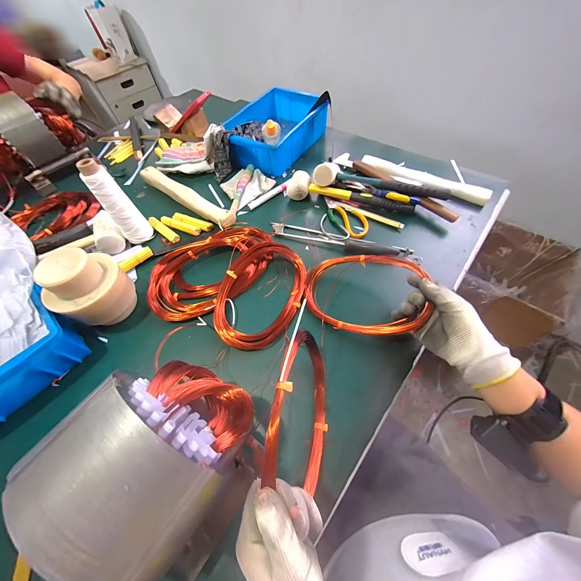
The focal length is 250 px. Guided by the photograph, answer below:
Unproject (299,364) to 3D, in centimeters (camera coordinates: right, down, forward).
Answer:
(1.3, 11.5, 37.8)

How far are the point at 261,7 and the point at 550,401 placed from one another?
1.642 meters

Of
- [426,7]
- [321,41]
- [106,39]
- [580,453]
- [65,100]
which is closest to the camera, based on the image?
[580,453]

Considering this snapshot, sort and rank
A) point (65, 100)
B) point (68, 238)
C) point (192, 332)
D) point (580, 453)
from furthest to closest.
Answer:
point (65, 100) > point (68, 238) > point (192, 332) > point (580, 453)

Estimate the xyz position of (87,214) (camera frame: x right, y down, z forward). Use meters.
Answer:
(-0.535, -0.200, 0.647)

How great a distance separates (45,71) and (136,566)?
1.302m

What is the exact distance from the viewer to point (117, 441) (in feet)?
0.566

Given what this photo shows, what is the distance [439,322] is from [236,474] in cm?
32.9

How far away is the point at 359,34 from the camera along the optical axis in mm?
1009

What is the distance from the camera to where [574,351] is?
3.730 feet

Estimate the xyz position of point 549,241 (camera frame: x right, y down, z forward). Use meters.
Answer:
(0.943, -0.178, 0.895)

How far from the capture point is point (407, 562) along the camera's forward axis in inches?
11.80

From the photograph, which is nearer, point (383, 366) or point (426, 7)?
point (383, 366)

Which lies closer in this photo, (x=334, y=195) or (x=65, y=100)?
(x=334, y=195)

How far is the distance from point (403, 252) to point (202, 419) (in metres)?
0.447

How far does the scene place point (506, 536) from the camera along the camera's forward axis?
1.514 ft

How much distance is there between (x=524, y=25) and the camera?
73.2 cm

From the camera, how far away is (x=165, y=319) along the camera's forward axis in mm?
440

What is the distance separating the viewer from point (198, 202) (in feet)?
1.854

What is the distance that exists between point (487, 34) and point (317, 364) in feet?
3.952

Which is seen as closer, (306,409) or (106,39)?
(306,409)

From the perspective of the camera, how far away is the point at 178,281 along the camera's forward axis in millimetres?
483

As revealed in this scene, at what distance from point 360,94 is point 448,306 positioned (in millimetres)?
1392
